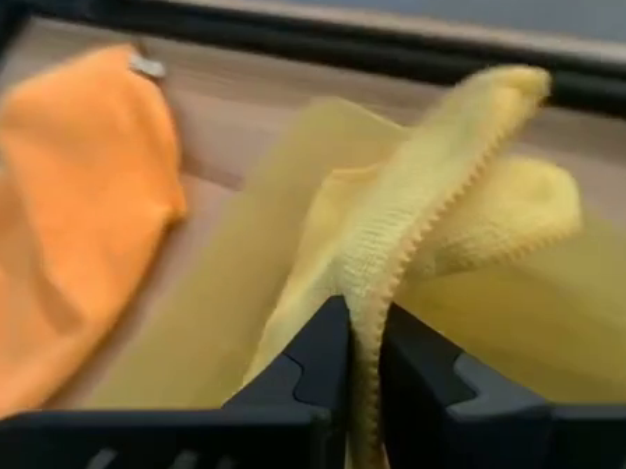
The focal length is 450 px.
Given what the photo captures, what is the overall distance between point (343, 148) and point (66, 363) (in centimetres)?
20.6

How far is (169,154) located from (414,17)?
0.582 feet

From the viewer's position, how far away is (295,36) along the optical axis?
29.9cm

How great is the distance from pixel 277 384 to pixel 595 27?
0.274 meters

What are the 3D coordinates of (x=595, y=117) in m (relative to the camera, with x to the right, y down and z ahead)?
(0.145, -0.060, 0.230)

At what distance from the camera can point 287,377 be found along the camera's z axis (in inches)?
2.59

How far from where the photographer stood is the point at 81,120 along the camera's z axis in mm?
310

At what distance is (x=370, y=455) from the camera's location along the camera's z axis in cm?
8.4

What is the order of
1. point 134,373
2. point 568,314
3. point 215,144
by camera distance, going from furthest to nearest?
1. point 215,144
2. point 134,373
3. point 568,314

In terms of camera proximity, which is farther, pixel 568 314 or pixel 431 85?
pixel 431 85

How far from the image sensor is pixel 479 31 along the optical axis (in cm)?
26.1

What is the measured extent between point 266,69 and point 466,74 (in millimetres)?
129

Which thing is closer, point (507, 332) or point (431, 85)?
point (507, 332)

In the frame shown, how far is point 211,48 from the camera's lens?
0.325m

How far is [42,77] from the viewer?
1.024 ft

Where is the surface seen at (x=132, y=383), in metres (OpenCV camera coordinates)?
(-0.102, 0.084, 0.256)

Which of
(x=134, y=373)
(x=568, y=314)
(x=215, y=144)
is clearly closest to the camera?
(x=568, y=314)

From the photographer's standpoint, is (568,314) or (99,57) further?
(99,57)

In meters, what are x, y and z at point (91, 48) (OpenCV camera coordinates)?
(-0.179, -0.150, 0.366)

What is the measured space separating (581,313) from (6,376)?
31.3cm

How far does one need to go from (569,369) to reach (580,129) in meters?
0.121

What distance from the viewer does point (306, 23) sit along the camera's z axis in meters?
0.298

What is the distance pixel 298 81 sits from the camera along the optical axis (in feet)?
0.961
